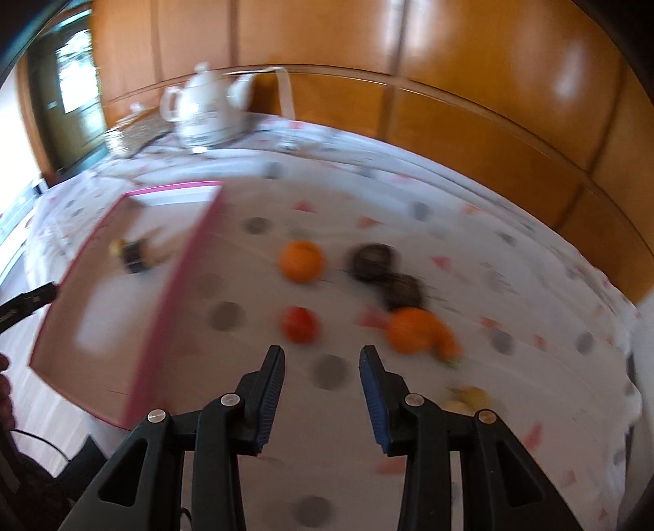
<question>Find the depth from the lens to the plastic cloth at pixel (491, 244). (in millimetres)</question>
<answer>288 mm</answer>
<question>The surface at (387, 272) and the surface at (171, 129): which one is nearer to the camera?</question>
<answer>the surface at (387, 272)</answer>
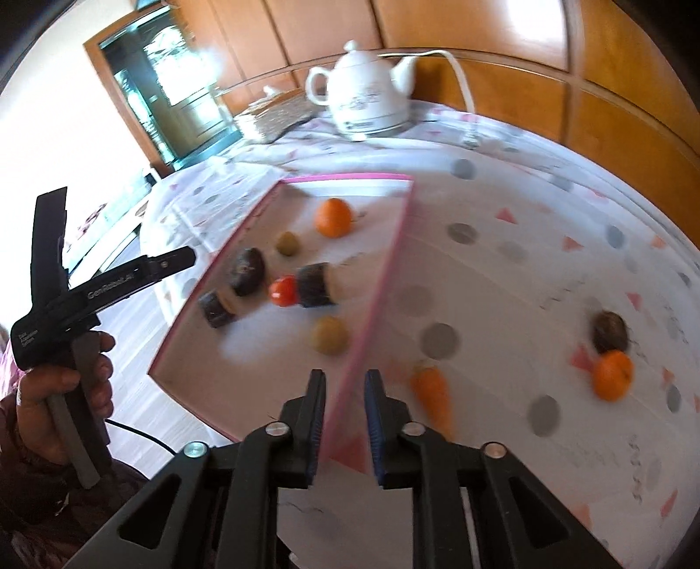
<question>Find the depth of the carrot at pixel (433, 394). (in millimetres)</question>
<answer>166 mm</answer>
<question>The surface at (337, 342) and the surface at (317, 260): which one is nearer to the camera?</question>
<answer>the surface at (337, 342)</answer>
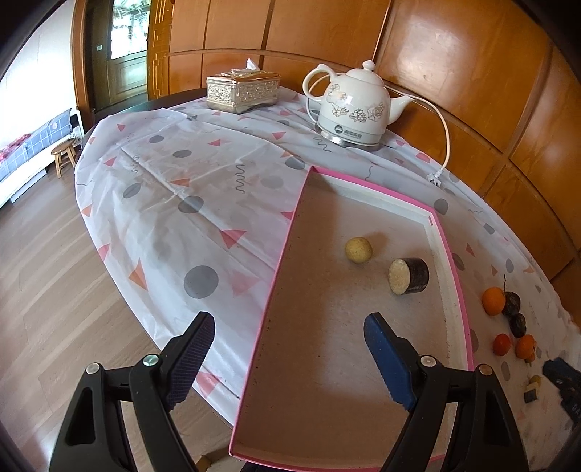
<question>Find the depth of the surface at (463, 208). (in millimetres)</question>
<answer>312 mm</answer>
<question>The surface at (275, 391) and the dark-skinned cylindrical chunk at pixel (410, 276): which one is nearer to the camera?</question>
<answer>the surface at (275, 391)</answer>
